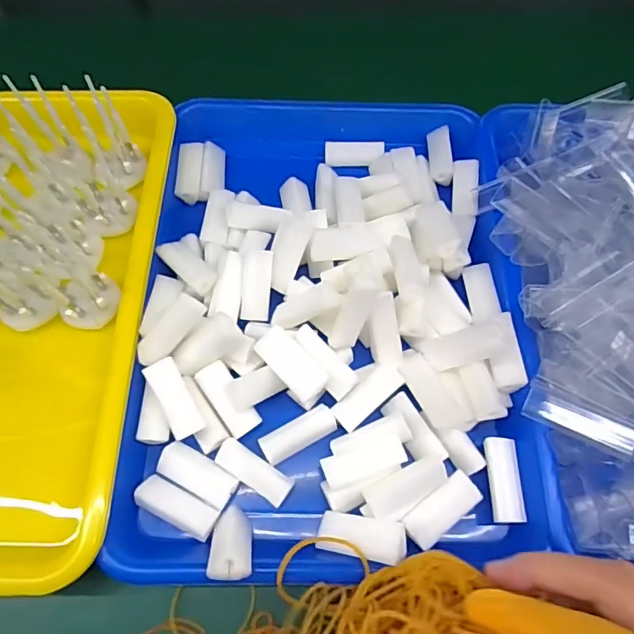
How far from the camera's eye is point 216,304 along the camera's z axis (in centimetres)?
31.3

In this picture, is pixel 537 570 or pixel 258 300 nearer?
pixel 537 570

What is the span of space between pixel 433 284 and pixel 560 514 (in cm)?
15.2

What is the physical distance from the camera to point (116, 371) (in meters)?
0.285

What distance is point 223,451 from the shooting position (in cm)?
28.5

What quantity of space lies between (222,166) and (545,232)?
23.7 centimetres

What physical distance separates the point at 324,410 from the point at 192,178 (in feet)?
0.645

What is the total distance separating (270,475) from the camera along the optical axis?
286 mm

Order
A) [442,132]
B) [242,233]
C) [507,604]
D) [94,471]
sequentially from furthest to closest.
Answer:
1. [442,132]
2. [242,233]
3. [94,471]
4. [507,604]

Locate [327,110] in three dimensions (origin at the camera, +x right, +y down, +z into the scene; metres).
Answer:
(0.009, -0.165, 0.399)

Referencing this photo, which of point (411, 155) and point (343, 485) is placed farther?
point (411, 155)

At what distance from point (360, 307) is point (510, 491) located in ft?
0.436

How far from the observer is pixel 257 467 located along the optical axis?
286 mm

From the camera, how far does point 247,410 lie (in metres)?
0.293

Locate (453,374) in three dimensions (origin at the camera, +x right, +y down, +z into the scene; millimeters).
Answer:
(81, 34, 298)

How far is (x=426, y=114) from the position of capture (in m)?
0.393

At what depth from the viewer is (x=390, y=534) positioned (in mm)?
261

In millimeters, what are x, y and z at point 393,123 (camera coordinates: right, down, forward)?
(61, -154, 399)

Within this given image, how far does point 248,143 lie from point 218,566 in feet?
1.001

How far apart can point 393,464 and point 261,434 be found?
7.9 cm

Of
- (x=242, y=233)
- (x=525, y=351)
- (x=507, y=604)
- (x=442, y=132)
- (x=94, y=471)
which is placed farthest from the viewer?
(x=442, y=132)

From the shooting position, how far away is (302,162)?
0.408m

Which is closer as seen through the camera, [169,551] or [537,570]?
[537,570]
